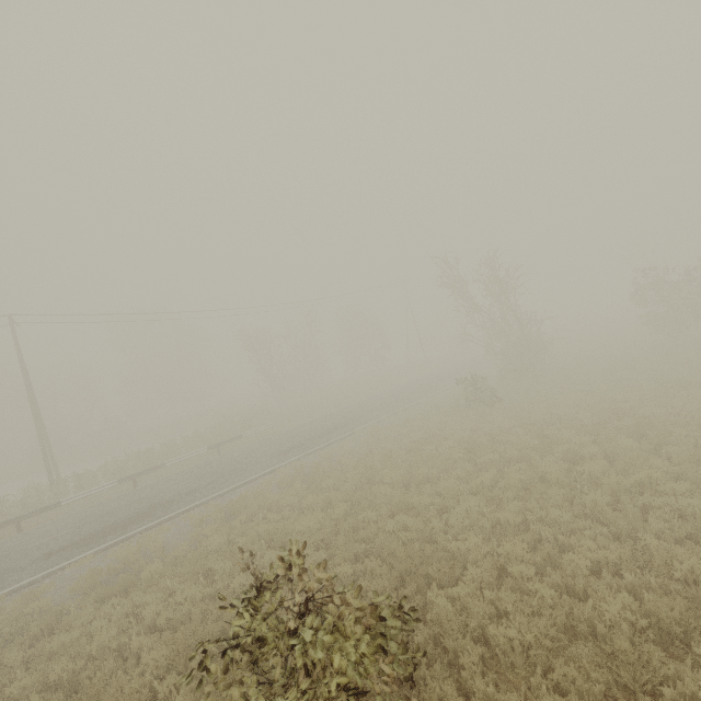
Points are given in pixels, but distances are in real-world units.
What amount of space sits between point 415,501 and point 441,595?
3.33 m

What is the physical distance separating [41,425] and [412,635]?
95.9 ft

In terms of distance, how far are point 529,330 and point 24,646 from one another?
1024 inches

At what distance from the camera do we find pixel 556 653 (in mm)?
5531

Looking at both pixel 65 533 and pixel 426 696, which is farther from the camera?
pixel 65 533

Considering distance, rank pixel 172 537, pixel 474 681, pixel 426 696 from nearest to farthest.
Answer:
pixel 426 696, pixel 474 681, pixel 172 537

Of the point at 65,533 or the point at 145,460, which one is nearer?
the point at 65,533

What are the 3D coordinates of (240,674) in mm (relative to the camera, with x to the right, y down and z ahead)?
(-1180, 3468, 3756)

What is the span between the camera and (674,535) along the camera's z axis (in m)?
7.10

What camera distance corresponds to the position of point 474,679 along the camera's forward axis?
527 cm

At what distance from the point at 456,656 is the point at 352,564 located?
359cm

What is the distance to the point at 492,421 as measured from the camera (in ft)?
54.4

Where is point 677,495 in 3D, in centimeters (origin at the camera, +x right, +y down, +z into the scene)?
(764, 339, 820)

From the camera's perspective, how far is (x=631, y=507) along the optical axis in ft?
26.7

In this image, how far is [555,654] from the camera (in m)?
5.54

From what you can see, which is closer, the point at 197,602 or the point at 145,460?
the point at 197,602

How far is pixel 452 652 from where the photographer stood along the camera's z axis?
579 centimetres

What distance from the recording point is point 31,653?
8047mm

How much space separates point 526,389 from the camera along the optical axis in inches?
835

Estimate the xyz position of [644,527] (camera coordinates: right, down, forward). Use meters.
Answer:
(6.28, 3.78, 7.49)

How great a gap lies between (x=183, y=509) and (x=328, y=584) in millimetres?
13221

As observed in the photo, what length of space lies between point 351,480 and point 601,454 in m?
8.39

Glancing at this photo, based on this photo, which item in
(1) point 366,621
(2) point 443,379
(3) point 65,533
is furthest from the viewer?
(2) point 443,379
